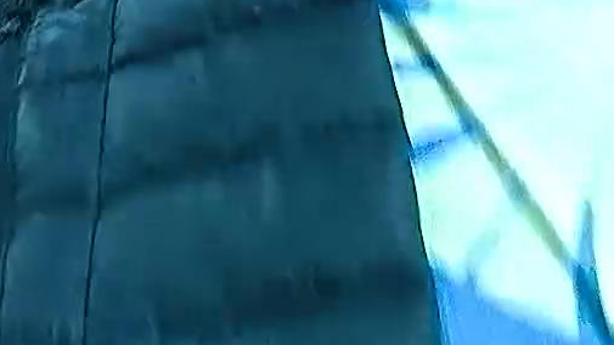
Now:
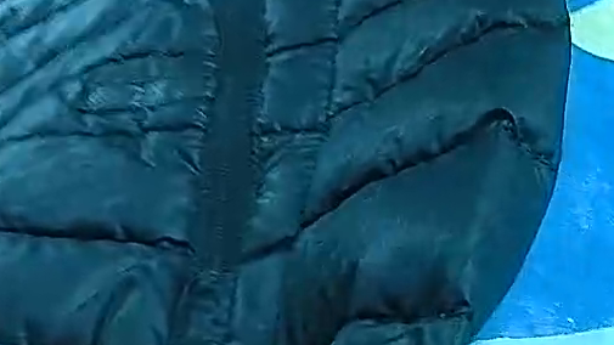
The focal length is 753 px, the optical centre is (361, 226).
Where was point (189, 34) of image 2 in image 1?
out of view
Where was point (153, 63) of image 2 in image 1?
out of view
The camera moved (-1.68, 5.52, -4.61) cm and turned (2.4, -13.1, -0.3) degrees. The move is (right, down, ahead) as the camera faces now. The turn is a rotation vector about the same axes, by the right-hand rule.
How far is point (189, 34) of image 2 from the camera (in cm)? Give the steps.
In image 1: out of view, so can't triangulate
Depth by eye ≈ 23.0 cm
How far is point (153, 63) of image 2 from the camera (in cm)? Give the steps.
In image 1: out of view, so can't triangulate
Depth by eye ≈ 22.7 cm
